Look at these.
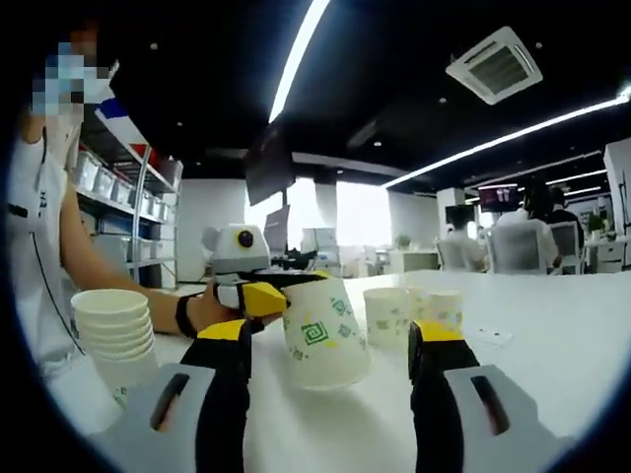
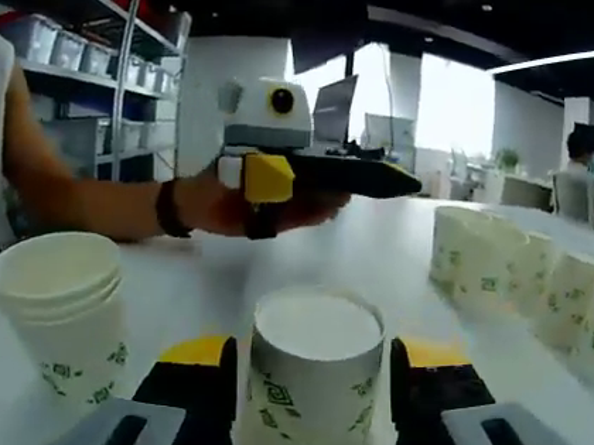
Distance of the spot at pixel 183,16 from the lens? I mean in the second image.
About 9ft.

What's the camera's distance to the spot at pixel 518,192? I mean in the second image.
About 10ft.

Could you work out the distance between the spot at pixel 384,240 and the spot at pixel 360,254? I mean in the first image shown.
About 3ft.

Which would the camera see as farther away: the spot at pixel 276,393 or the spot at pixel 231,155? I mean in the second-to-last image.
The spot at pixel 231,155.

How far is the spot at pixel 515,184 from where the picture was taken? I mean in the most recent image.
About 10ft.

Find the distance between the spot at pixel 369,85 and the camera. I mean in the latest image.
About 15ft.

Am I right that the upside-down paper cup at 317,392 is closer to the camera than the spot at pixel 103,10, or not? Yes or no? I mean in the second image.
Yes.

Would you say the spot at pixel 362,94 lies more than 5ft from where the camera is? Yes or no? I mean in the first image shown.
Yes.

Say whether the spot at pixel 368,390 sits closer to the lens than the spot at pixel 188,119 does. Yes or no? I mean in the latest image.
Yes.

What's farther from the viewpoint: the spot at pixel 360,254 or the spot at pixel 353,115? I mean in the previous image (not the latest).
The spot at pixel 360,254.

